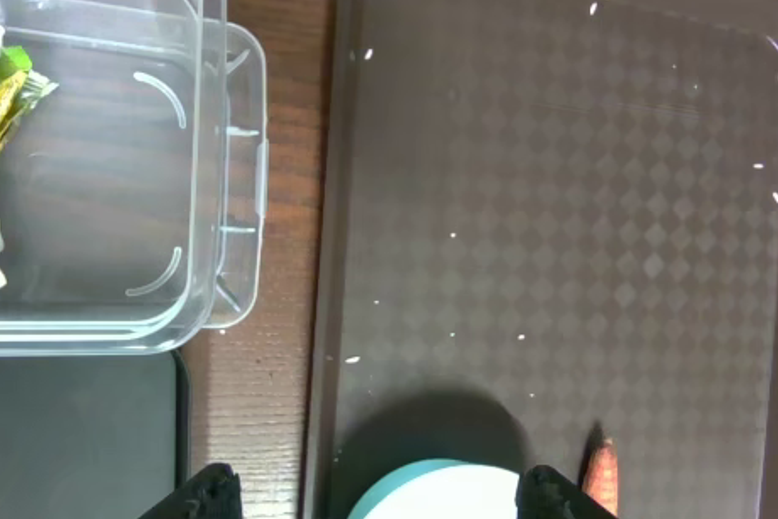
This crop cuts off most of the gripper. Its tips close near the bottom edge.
### Euclidean distance, fingertips → the dark brown tray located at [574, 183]?
About 26 centimetres.

